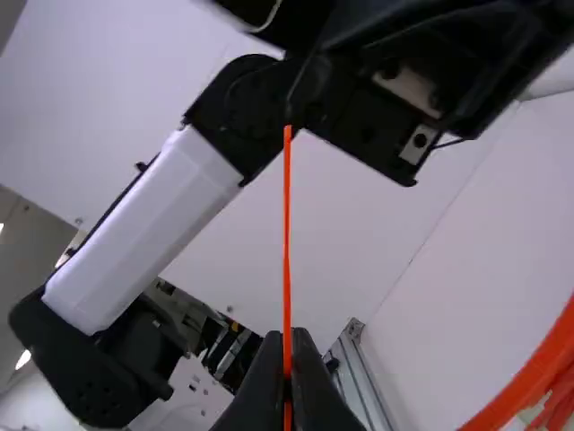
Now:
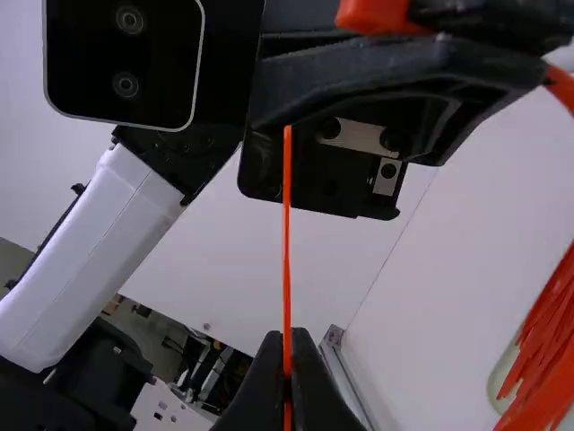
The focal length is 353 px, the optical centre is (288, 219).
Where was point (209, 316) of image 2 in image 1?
[234, 299]
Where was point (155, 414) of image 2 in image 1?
[190, 386]
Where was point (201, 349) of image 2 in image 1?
[219, 330]
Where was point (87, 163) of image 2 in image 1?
[126, 142]
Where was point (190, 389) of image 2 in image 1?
[207, 367]
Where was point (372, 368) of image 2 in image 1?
[391, 364]
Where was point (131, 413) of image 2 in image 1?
[169, 382]
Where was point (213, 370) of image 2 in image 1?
[230, 351]
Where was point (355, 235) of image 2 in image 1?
[383, 231]
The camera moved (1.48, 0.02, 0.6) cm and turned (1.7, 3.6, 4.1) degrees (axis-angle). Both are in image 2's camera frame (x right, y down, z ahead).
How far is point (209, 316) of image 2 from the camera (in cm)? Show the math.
Same point in image 1: (234, 299)
Lens distortion: small
Without the rotation = (234, 299) rotated by (-1.7, -3.6, -4.1) degrees = (217, 316)
Disparity in x = 217 - 209 = 8 px, too small to triangulate
Depth by eye ≈ 80.6 cm
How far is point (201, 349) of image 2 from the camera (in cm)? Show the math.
Same point in image 1: (219, 330)
Lens distortion: small
Without the rotation = (219, 330) rotated by (-1.7, -3.6, -4.1) degrees = (204, 349)
Disparity in x = 204 - 201 = 3 px, too small to triangulate
Depth by eye ≈ 176.6 cm
